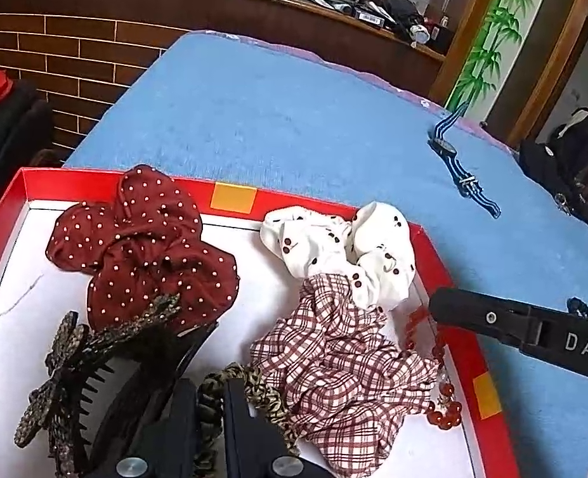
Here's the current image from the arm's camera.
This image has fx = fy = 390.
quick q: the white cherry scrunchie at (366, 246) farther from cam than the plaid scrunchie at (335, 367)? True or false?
True

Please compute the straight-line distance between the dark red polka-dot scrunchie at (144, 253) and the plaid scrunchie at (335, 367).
9.6 cm

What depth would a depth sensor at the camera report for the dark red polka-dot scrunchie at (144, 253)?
16.2 cm

